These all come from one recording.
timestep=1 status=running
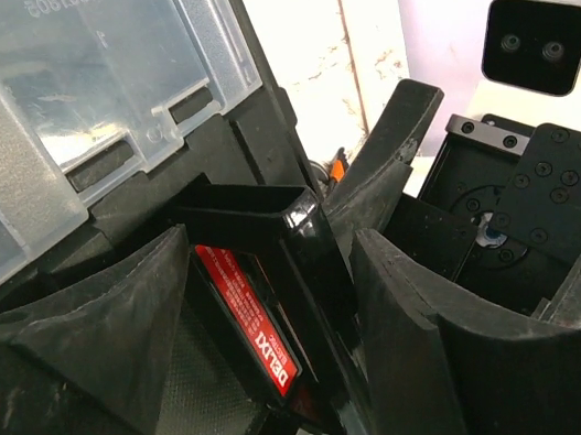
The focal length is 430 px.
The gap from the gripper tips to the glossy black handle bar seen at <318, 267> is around 2 centimetres.
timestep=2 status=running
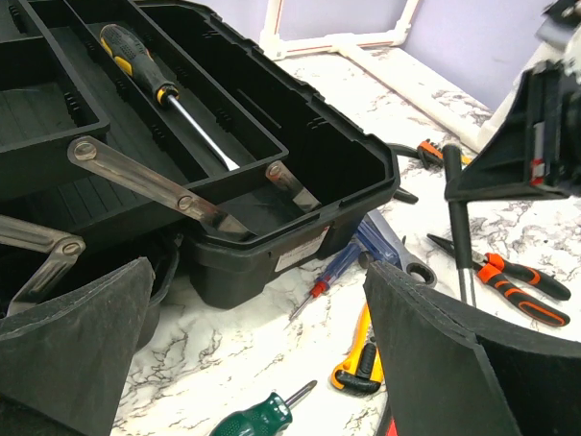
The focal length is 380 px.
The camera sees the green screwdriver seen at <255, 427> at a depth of 25 centimetres.
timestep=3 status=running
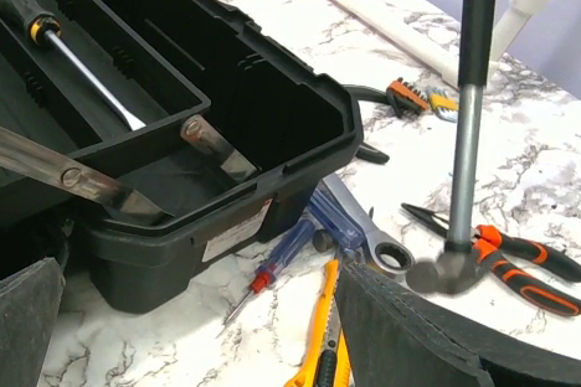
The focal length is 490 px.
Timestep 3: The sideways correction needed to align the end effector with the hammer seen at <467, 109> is 14 centimetres to the right.
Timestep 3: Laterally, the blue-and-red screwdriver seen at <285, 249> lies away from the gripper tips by 6 centimetres to the right.
